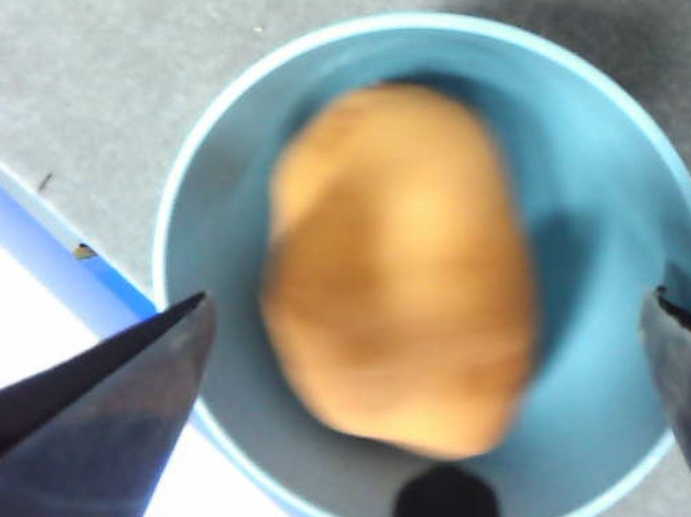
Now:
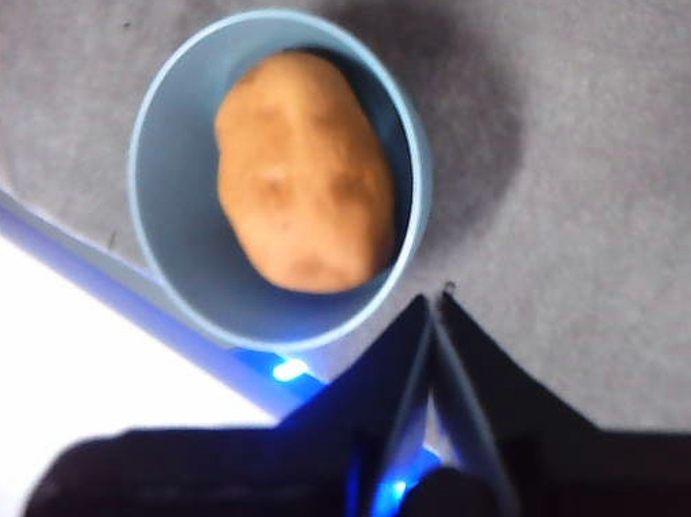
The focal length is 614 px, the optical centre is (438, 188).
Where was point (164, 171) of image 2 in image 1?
[210, 186]
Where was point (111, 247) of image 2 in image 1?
[41, 192]
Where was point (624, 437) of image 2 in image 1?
on the gripper
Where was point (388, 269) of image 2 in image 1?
hidden
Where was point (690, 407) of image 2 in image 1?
out of view
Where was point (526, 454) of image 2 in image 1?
on the gripper
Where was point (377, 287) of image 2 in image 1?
hidden
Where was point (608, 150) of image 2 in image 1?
out of view
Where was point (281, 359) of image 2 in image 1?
hidden
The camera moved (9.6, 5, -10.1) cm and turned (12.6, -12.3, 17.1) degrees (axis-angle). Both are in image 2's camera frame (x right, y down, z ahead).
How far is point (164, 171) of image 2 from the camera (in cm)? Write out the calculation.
Match in image 1: (210, 186)
Lens distortion: small
Corrected for the turn = (210, 186) rotated by (-12.6, 12.3, -17.1) degrees = (374, 366)
Parallax in x = 374 - 164 = 210 px
Pixels from centre = 374 - 438 = -64 px
Depth = (focal length * move right - pixels from centre * move ahead) / parallax = (614 * 9.6 - (-64) * (-10.1)) / 210 = (5894.4 - 646.4) / 210 = 5248 / 210 = 25.0 cm
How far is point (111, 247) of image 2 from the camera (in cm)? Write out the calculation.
Match in image 1: (41, 192)
Lens distortion: small
Corrected for the turn = (41, 192) rotated by (-12.6, 12.3, -17.1) degrees = (230, 413)
Parallax in y = 413 - 247 = 166 px
Pixels from centre = 413 - 188 = 225 px
Depth = (focal length * move down - pixels from centre * move ahead) / parallax = (614 * 5 - 225 * (-10.1)) / 166 = (3070 - (-2272.5)) / 166 = 5342.5 / 166 = 32.2 cm
